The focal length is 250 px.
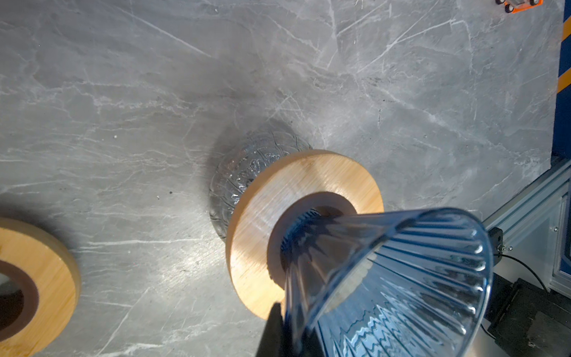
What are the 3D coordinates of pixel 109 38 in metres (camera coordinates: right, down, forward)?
(-0.119, -0.088, 0.171)

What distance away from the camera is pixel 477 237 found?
0.093 metres

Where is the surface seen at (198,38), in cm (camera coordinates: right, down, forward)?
(-6.6, -9.9, 19.1)

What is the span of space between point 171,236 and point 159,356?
0.120m

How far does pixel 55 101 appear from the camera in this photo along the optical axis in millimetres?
170

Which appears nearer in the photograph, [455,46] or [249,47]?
[249,47]

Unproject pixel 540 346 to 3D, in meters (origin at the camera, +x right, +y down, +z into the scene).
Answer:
(0.295, 0.182, 0.293)

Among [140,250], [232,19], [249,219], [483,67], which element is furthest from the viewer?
[483,67]

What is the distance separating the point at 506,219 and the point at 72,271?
586mm

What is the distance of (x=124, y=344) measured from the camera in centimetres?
23.4

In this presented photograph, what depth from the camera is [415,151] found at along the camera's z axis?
30.8 centimetres

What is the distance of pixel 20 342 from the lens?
6.94 inches

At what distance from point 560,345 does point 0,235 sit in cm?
52.3

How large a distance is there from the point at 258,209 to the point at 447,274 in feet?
0.292

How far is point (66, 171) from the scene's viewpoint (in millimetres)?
183

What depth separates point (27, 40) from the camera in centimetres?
15.7

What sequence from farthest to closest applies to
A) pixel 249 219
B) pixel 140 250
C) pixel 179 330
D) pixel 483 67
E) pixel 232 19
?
1. pixel 483 67
2. pixel 179 330
3. pixel 140 250
4. pixel 232 19
5. pixel 249 219

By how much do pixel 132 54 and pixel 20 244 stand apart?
13.5 centimetres

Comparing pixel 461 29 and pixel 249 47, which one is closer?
pixel 249 47

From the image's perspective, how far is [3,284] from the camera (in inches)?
7.35

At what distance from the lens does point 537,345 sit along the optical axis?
0.294m

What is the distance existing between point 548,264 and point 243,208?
0.756 meters

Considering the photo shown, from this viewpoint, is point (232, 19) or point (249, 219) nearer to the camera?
point (249, 219)
